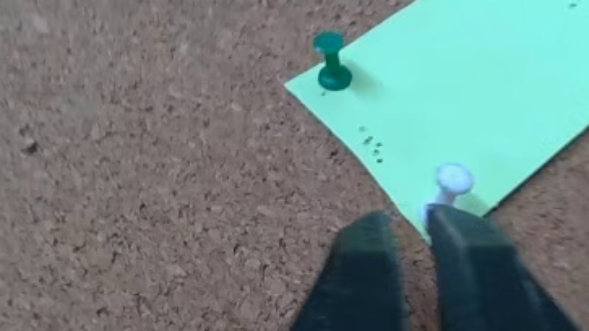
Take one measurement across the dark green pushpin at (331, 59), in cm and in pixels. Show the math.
Actual size ≈ 1.4 cm
Edge pixels: (328, 30), (336, 90)
Size in pixels = sqrt((336 - 328)^2 + (90 - 30)^2) = 61 px
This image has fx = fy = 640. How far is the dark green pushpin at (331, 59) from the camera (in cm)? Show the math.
Distance = focal length * actual size / size in pixels = 640 * 1.4 / 61 = 14.7 cm
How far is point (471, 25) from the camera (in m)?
0.15
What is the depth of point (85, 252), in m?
0.13
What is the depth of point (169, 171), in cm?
13.7
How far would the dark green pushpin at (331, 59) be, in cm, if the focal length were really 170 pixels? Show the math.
Distance = focal length * actual size / size in pixels = 170 * 1.4 / 61 = 3.9 cm
